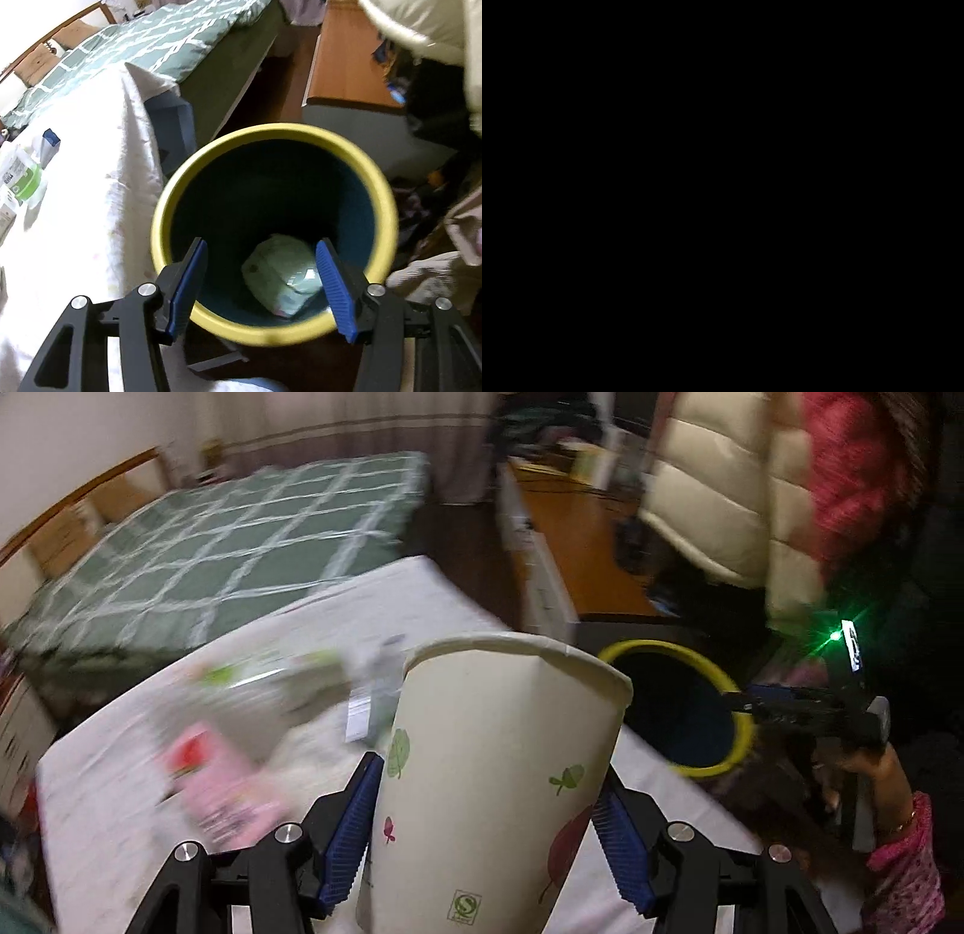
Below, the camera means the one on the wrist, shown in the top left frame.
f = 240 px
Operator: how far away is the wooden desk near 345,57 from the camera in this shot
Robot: Around 23in
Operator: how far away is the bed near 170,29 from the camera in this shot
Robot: Around 44in
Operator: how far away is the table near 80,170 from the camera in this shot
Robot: Around 10in
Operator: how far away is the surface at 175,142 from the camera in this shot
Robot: Around 23in
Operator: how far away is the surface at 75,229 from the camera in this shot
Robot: Around 8in
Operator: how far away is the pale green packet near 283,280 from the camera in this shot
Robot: Around 15in
